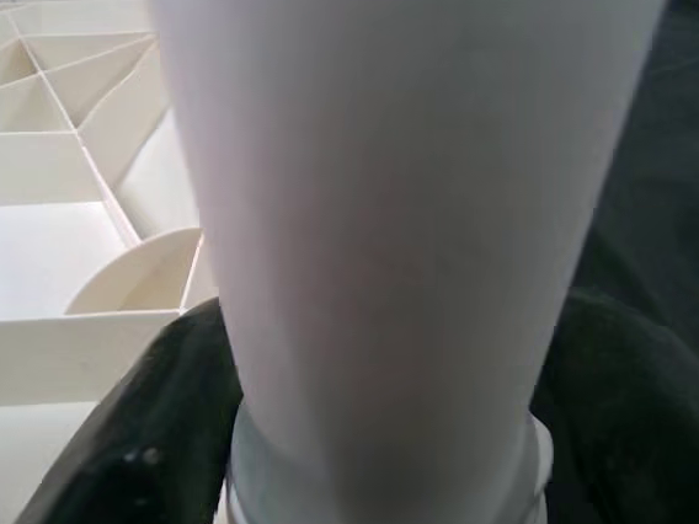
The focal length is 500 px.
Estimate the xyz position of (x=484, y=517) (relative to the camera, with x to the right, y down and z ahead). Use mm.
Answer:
(17, 32, 63)

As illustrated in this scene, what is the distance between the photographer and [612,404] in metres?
0.063

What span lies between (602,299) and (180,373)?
0.197 feet

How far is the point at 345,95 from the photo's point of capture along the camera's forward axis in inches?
1.80

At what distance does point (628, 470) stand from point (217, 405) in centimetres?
5.2

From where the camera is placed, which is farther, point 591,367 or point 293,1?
point 591,367

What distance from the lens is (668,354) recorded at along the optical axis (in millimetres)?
62

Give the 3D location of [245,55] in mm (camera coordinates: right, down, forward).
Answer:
(-10, -19, 47)

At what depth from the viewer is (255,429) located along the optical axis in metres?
0.064

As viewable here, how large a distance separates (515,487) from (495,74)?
0.052m

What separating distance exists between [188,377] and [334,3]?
0.154 ft

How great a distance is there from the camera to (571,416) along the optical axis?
67mm

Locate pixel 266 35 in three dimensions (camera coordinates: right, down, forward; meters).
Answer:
(-0.008, -0.021, 0.045)

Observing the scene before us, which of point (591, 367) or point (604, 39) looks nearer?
point (604, 39)

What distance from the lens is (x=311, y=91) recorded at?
0.046 metres

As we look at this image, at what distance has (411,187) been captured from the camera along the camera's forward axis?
4.9 centimetres

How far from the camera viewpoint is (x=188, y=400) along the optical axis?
0.204 feet

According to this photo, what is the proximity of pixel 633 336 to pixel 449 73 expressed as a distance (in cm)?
4.5

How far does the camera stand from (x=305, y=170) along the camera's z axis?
5.0 centimetres

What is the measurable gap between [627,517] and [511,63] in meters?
0.055
